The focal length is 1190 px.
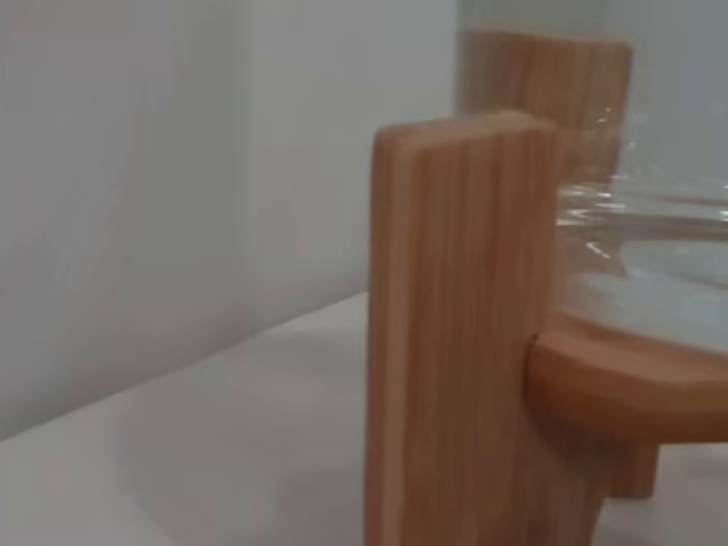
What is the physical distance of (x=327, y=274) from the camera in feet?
1.84

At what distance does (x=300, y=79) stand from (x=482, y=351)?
0.985ft

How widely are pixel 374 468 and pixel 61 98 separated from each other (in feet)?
0.72

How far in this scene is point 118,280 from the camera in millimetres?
444

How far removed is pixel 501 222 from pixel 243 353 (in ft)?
0.89

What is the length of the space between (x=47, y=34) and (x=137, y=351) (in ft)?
0.43

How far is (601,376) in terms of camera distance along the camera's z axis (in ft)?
0.75

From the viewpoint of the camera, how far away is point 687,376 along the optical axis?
0.726ft

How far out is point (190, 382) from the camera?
18.01 inches

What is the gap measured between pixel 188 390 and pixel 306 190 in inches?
4.83

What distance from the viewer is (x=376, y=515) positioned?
234mm

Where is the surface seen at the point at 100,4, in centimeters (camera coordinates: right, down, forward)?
(-9.0, -9.2, 40.7)

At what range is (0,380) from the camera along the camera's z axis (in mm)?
411

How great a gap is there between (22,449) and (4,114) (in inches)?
4.41

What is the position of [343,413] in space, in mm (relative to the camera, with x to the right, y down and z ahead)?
(-7, 51, 435)

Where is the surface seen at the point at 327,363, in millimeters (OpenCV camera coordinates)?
(-14, 36, 478)

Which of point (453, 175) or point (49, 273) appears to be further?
point (49, 273)

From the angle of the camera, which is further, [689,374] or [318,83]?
[318,83]

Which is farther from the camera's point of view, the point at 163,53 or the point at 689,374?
the point at 163,53

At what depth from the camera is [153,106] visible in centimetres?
44.1

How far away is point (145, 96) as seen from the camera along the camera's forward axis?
437mm
